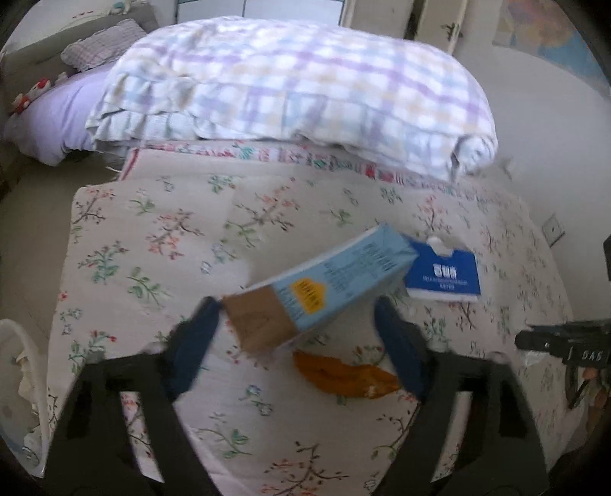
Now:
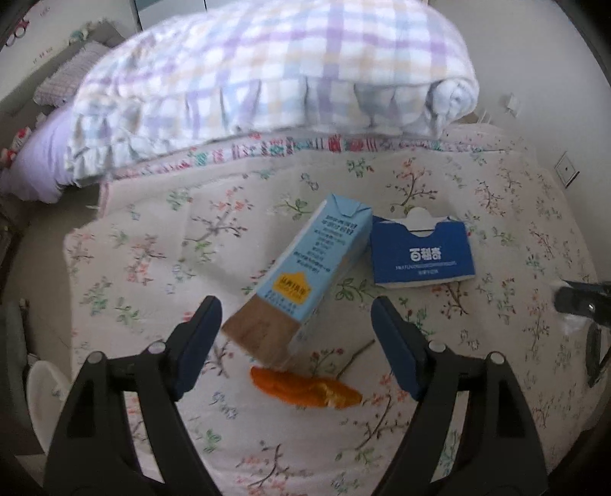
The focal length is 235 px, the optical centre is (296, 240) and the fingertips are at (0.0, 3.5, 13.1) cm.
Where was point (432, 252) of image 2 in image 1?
[450, 270]
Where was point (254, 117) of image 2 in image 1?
[315, 128]
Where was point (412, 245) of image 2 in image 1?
[435, 261]
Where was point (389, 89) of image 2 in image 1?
[427, 133]
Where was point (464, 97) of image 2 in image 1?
[485, 152]
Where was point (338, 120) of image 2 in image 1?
[383, 150]
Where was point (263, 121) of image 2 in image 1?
[323, 133]
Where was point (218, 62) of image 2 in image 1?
[289, 69]
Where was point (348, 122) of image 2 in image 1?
[390, 154]
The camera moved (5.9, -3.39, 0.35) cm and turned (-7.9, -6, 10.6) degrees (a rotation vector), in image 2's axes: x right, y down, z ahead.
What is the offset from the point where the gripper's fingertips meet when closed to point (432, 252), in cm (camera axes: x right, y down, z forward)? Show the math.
Match in image 1: (450, 270)
Lens distortion: too large to triangulate
Depth ≈ 16.2 cm
Right of the camera ≈ 10.6 cm
Down from the camera ≈ 0.9 cm
From the fingertips = (right, down, depth) - fingertips = (10.6, 0.9, 16.2) - (0.0, 3.5, 13.1) = (10.6, -2.6, 3.1) cm
If I closed now, would that point be between the fingertips? no
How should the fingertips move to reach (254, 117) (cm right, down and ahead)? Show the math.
Match in image 1: (315, 128)
Lens distortion: too large to triangulate
Depth ≈ 20.6 cm
Right of the camera ≈ -4.2 cm
Down from the camera ≈ -12.0 cm
From the fingertips = (right, down, depth) - fingertips = (-4.2, -12.0, 20.6) - (0.0, 3.5, 13.1) = (-4.2, -15.5, 7.5) cm
If I closed now, would that point be between the fingertips? no
